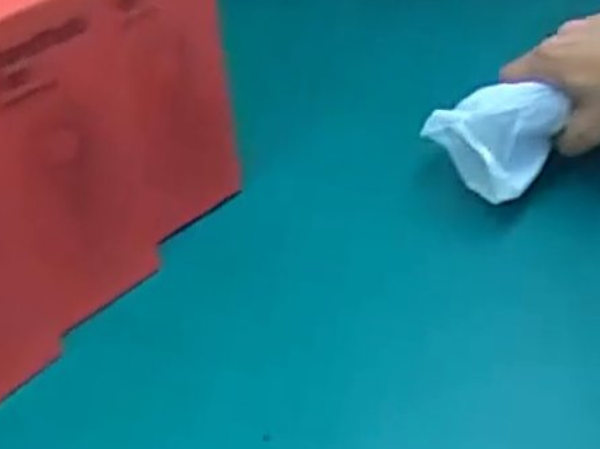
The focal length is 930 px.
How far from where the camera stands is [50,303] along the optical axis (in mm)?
485

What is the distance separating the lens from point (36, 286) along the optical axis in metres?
0.48

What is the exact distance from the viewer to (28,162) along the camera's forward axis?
45.7 cm

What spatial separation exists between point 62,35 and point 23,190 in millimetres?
80

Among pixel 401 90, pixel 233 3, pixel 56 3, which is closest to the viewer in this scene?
pixel 56 3

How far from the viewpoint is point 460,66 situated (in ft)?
3.72

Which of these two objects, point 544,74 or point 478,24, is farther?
point 478,24

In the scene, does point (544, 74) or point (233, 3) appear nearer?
point (544, 74)

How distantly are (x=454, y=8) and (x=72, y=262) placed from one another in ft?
2.18

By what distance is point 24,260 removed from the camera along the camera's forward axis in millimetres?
468

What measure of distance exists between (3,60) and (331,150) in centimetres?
84.3

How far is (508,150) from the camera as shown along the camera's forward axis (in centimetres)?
56.9

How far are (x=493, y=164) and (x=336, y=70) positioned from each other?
0.61 m

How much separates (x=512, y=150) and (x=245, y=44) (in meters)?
0.59

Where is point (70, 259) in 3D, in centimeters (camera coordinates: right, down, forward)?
(-12.3, 1.9, 49.7)

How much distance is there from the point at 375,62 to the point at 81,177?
0.68m

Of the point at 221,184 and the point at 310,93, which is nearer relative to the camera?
the point at 221,184

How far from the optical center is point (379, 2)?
1023 mm

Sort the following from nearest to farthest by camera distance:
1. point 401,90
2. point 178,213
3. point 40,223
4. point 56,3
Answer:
point 56,3 < point 40,223 < point 178,213 < point 401,90

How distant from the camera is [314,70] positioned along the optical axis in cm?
114.0

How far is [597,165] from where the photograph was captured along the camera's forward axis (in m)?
0.58

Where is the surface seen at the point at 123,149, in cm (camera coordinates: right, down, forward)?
(-9.9, -4.2, 52.3)

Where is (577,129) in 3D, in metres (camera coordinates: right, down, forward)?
(0.172, -0.059, 0.576)
